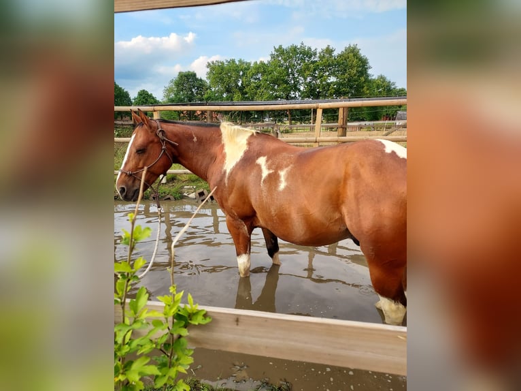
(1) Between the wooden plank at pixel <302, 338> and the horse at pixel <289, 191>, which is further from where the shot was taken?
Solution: Measured from the camera, the farther of the horse at pixel <289, 191> and the wooden plank at pixel <302, 338> is the horse.
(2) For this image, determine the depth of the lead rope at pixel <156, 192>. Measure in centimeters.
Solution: The distance between the lens and the lead rope at pixel <156, 192> is 306.6 cm.
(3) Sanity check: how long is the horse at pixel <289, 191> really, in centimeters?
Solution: The overall length of the horse at pixel <289, 191> works out to 206.1 cm.
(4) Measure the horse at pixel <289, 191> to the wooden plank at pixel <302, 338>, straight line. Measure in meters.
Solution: The actual distance between the horse at pixel <289, 191> and the wooden plank at pixel <302, 338> is close to 1.165 m.
